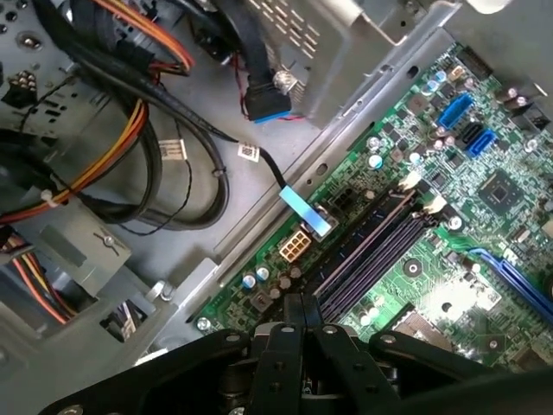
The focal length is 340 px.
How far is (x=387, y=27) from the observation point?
0.079m

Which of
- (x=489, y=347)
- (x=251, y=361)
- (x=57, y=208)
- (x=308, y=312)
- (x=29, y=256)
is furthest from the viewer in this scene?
(x=489, y=347)

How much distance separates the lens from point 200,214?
0.754 ft

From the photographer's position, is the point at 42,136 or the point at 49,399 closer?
the point at 49,399

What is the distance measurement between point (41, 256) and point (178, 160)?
0.341 feet

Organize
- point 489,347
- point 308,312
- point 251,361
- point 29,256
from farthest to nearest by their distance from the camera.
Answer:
point 489,347
point 29,256
point 308,312
point 251,361

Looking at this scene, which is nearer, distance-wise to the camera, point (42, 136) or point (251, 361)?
point (251, 361)

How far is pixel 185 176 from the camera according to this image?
8.93 inches

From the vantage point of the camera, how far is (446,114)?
20.5cm

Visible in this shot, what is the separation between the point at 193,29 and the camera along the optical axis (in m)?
0.202

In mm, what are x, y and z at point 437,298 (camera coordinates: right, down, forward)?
(104, 57, 220)

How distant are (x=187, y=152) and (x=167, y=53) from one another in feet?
0.206

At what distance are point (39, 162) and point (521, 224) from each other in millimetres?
293

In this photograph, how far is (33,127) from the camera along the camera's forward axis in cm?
19.6

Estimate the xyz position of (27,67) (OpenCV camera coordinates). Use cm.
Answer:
(-12.4, -7.2, 16.8)

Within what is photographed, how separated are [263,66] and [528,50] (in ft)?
0.468

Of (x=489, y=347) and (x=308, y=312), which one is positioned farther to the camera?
(x=489, y=347)

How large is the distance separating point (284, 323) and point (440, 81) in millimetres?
170

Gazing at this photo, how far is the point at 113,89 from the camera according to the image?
0.588 feet

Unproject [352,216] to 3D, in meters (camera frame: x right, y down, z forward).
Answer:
(0.047, 0.003, 0.213)

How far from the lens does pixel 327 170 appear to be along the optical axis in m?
0.222

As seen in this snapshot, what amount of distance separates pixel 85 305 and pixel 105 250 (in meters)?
0.062

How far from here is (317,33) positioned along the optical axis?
10.2 cm
